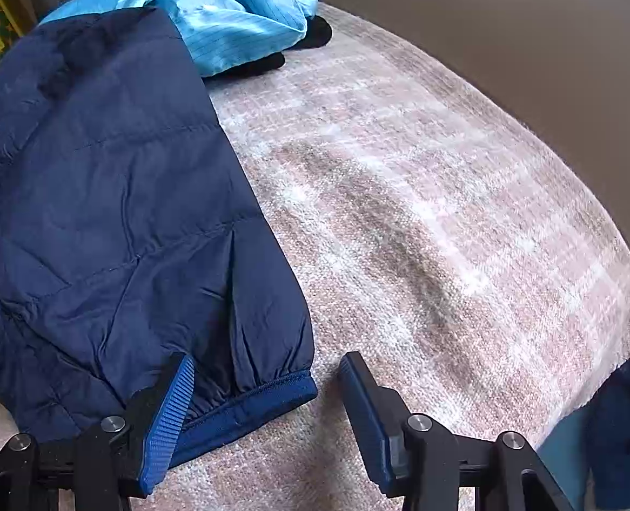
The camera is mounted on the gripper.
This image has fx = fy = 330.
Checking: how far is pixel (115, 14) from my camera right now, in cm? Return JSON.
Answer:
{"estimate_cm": 15.0}
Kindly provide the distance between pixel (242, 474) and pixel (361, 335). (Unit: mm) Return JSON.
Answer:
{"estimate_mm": 67}
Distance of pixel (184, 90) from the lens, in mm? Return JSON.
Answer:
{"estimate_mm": 144}
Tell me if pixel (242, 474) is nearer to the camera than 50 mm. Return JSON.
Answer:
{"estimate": false}
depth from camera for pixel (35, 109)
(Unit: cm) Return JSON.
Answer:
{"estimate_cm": 14.7}
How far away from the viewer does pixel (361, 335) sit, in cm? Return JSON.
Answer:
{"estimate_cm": 12.1}
